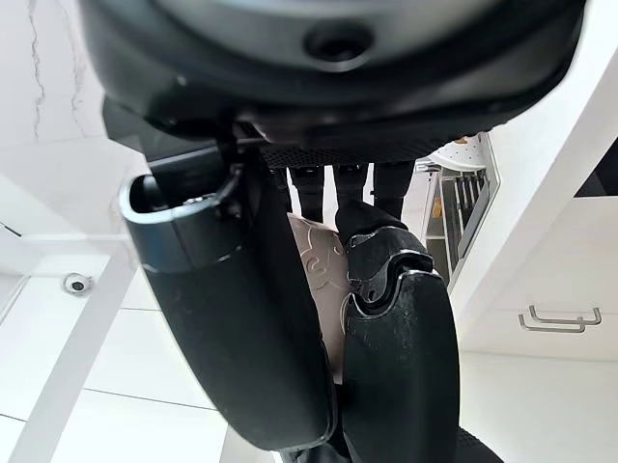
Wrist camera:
Q: How far from the camera would you say the point at (248, 305) is?
A: The depth is 63 mm.
Q: What is the true 3D distance from the point at (453, 132) to the point at (256, 285)?
A: I'd say 50 mm.
Q: Estimate the camera's range to the point at (547, 323).
A: Close to 688 mm.
Q: Seen from the camera, which is farther off, the point at (416, 149) or the point at (491, 277)?
A: Farther: the point at (491, 277)
Q: Which would the camera see as farther away: the point at (453, 132) or the point at (587, 25)?
A: That would be the point at (587, 25).
